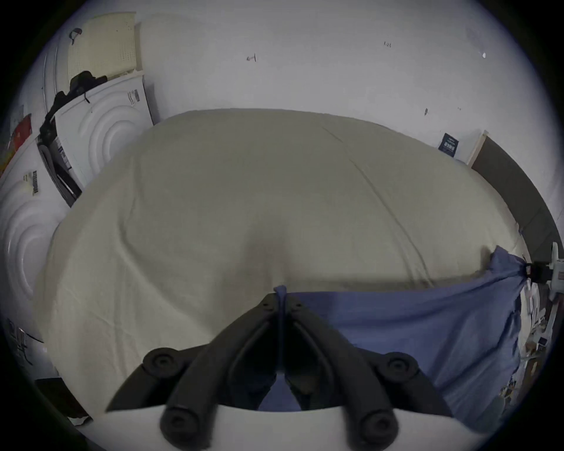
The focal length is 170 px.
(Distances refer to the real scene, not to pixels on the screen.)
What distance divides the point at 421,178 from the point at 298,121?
1.449ft

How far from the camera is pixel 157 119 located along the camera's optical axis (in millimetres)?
730

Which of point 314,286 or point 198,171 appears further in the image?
point 198,171

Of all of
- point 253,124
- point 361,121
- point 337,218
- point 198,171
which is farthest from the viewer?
point 361,121

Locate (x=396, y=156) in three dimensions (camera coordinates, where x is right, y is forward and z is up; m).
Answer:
(0.344, 0.400, 0.211)

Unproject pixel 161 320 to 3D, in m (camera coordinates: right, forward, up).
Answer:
(-0.130, 0.128, -0.101)

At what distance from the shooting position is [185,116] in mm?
608

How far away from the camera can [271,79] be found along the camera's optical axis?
599mm

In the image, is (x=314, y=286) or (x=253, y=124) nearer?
(x=314, y=286)

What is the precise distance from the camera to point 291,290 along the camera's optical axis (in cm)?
16.3

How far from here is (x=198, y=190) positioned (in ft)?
0.821

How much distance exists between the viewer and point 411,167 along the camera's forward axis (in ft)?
1.211

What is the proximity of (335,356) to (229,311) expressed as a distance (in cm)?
12.6

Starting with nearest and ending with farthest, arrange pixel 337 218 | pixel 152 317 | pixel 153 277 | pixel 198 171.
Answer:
pixel 152 317
pixel 153 277
pixel 337 218
pixel 198 171

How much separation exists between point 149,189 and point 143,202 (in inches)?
1.52

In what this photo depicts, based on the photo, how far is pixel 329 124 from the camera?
0.529 m

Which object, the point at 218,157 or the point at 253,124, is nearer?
the point at 218,157

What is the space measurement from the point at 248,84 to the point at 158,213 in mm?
800

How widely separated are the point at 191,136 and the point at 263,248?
45.5cm

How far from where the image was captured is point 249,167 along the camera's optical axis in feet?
0.967

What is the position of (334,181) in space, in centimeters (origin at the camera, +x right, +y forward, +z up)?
(9.2, 28.1, 8.1)

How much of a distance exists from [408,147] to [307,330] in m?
0.751

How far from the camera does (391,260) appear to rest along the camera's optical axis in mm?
188
